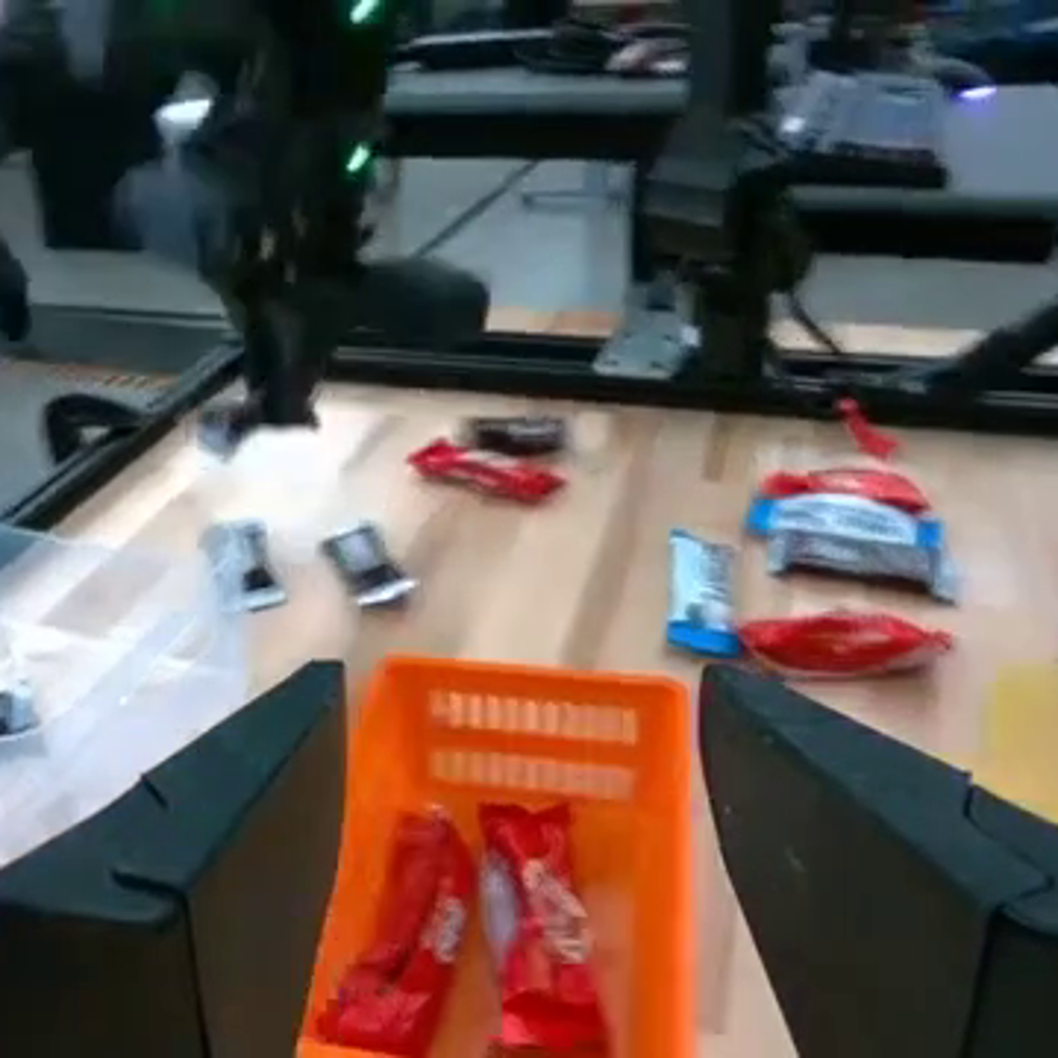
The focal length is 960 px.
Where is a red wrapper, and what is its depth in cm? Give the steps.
Position in the image: (539, 930)
Edge pixels: (488, 933), (588, 924)
Size in pixels = √((588 − 488)² + (933 − 924)²) = 100 px
Physical size ≈ 3.2 cm
Depth = focal length × physical size ÷ size in pixels = 960 × 3.2 ÷ 100 = 30.7 cm
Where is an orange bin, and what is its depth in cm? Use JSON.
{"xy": [474, 733], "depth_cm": 35.7}
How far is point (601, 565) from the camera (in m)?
0.499
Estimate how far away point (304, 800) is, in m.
0.083
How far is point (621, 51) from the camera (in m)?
1.010
